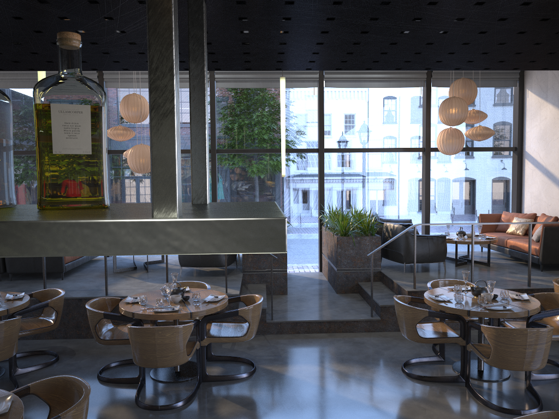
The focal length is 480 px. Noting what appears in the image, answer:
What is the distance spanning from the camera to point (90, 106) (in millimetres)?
731

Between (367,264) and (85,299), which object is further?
(367,264)

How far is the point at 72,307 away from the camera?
6083 millimetres

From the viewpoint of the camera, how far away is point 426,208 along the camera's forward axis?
9433 mm

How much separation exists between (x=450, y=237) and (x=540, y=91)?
3.30m

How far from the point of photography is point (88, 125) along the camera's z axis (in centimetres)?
73

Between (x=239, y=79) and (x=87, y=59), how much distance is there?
8.12 meters

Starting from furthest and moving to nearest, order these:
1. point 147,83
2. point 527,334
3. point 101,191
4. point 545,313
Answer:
point 147,83 > point 545,313 > point 527,334 > point 101,191

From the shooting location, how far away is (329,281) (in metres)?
8.35

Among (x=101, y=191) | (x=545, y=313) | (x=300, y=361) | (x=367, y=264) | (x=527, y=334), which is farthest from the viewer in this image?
(x=367, y=264)

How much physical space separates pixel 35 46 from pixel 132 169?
22.5 feet

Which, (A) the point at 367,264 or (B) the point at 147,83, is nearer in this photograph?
(A) the point at 367,264

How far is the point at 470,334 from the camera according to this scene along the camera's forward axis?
450 cm

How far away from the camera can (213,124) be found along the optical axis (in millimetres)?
9168

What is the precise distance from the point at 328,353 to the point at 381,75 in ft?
19.0

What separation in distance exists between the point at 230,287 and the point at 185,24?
5.73m

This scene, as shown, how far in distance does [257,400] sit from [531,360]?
2.34 m

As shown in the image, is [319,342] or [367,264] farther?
[367,264]

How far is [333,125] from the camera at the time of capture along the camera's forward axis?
26349 millimetres

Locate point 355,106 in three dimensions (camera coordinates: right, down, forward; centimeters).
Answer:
(411, -560, 2633)

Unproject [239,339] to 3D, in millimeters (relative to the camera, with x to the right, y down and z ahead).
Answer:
(-396, 1280, 4781)

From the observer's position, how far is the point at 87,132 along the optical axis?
0.73 meters

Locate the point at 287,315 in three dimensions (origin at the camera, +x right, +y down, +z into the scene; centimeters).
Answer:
(11, 141, 642)
